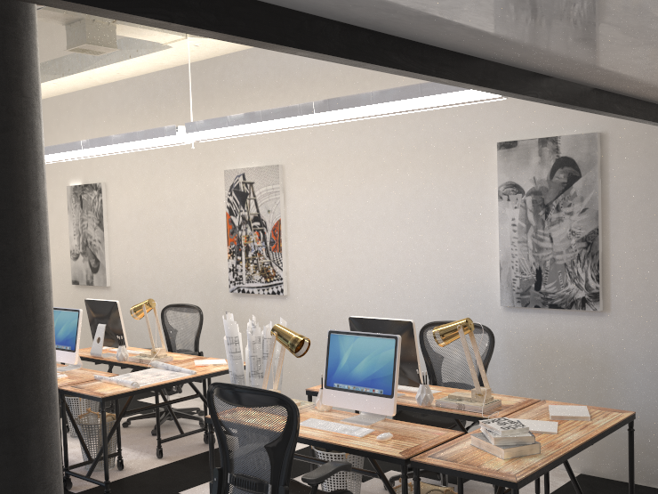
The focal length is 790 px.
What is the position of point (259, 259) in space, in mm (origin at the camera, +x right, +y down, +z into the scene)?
(-652, 117, 7341)

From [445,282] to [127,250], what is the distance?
13.5ft

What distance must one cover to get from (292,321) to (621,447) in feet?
9.95

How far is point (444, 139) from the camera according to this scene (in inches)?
239

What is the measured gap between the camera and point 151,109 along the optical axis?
8332 mm

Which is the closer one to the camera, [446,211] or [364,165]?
[446,211]

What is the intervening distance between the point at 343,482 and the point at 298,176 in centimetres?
302

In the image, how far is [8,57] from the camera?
2.02 metres

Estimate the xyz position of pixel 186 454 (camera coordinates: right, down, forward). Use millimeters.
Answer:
(-1132, 1644, 6190)

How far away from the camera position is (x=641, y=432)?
520cm

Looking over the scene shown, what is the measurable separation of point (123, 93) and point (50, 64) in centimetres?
187

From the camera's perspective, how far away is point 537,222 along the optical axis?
18.2ft

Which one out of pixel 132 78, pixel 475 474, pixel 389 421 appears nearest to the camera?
pixel 475 474

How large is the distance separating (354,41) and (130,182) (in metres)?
7.11

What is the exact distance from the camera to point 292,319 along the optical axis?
7.17 m

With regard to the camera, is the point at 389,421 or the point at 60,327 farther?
the point at 60,327

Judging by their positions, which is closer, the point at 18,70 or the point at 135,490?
the point at 18,70

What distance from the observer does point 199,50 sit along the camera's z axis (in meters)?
5.84

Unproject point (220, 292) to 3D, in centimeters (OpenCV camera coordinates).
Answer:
(-108, 45, 779)

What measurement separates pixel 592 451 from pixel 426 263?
1.83 m

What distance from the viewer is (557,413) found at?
420 cm

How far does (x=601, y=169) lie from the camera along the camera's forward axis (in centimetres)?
529

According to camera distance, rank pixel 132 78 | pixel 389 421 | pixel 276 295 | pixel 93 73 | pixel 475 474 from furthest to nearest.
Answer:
pixel 132 78 > pixel 276 295 > pixel 93 73 > pixel 389 421 > pixel 475 474
